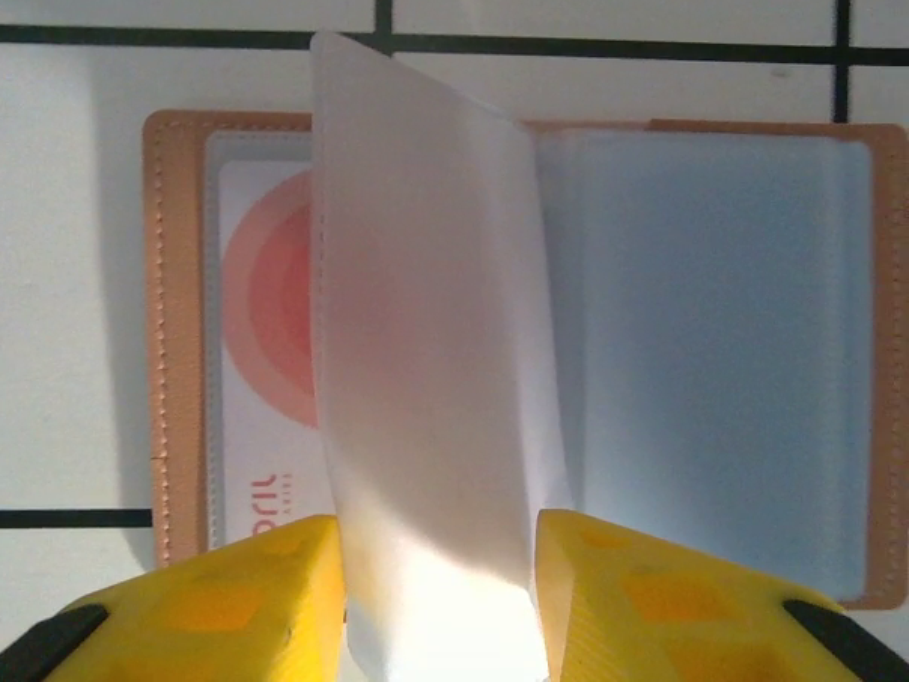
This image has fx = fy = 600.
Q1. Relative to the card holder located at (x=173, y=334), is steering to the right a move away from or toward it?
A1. away from

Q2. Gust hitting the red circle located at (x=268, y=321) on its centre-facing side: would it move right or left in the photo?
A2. left

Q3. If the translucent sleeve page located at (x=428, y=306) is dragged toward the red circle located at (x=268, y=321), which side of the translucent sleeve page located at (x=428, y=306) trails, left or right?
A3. right

